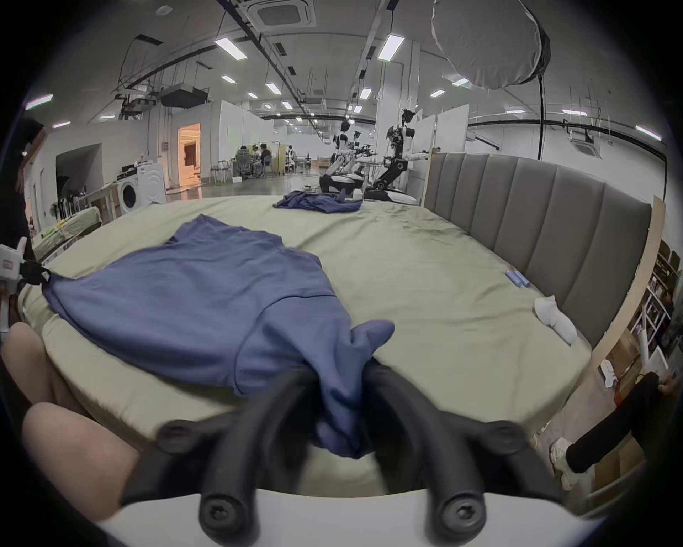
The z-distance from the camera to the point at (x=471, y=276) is 417 millimetres.
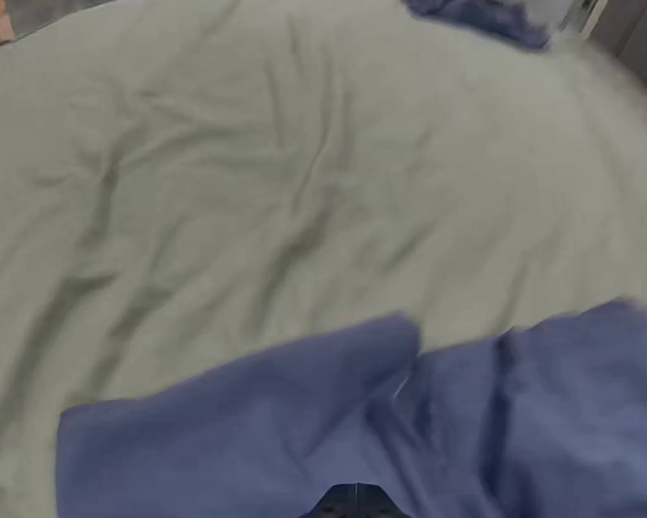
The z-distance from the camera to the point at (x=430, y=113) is 400 millimetres.
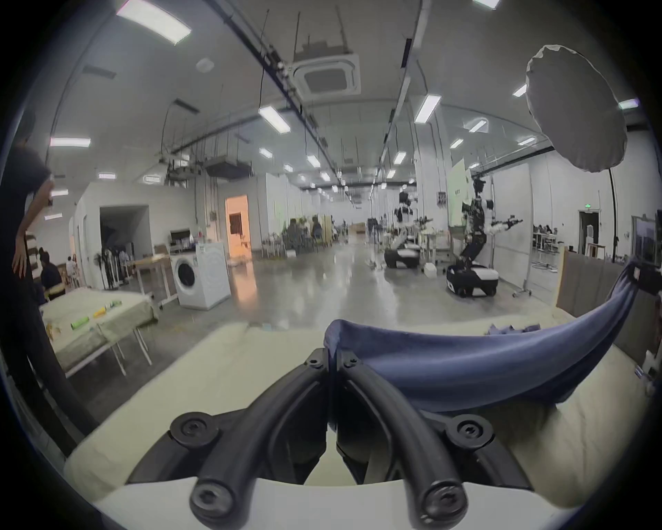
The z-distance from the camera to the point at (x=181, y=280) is 2146 millimetres.
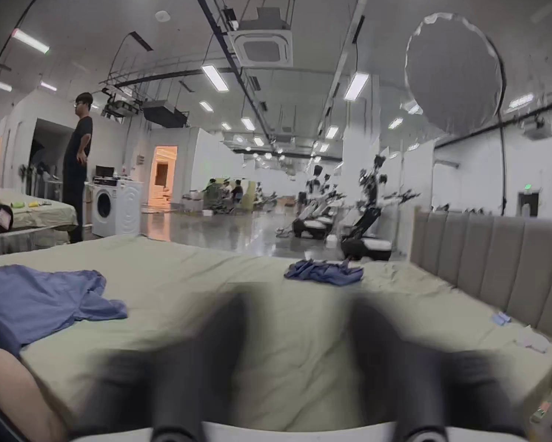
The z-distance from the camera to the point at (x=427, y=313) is 562 millimetres.
